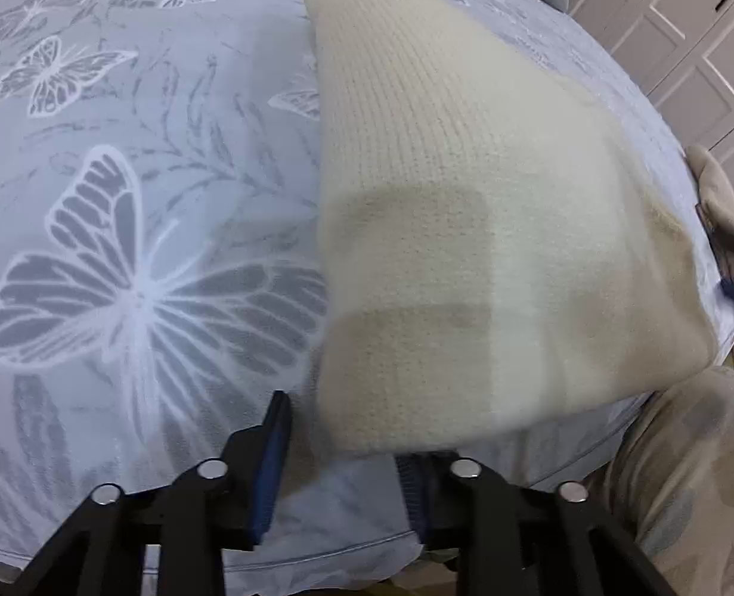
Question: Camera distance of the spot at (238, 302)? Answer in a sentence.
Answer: The camera sees the spot at (238, 302) at a depth of 5.2 in.

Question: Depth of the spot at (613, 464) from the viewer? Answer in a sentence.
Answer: From where the picture was taken, the spot at (613, 464) is about 7.7 in away.

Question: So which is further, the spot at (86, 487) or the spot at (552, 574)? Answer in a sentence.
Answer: In this photo, of the spot at (86, 487) and the spot at (552, 574), the more distant one is the spot at (86, 487).

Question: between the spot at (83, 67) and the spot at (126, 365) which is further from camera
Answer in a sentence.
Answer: Of the pair the spot at (83, 67) and the spot at (126, 365), the one farther out is the spot at (83, 67).

